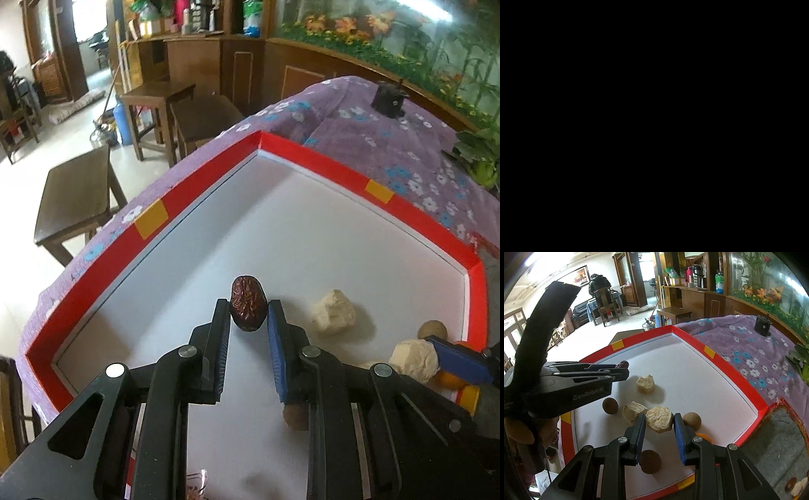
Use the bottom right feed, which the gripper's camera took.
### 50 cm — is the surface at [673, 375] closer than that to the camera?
Yes

